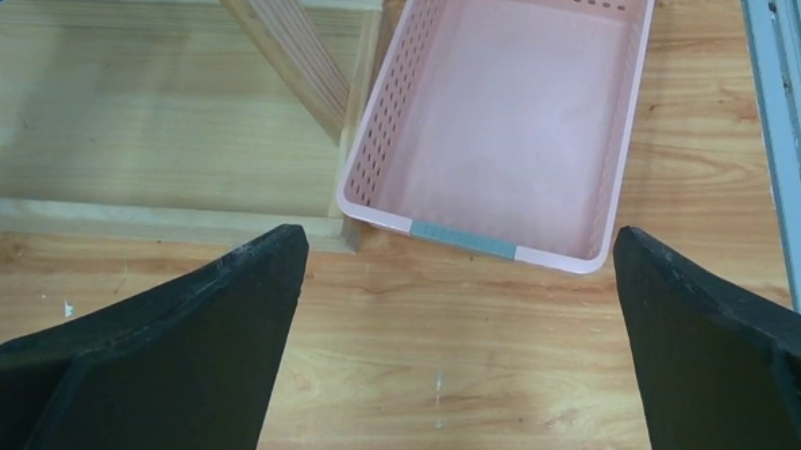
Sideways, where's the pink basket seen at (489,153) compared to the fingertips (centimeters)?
1.2 centimeters to the right
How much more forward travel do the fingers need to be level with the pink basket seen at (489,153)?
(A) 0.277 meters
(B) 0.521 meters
(A)
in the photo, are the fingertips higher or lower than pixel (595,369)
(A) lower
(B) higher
(B)
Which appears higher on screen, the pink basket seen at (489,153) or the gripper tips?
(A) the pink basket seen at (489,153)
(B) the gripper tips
(A)
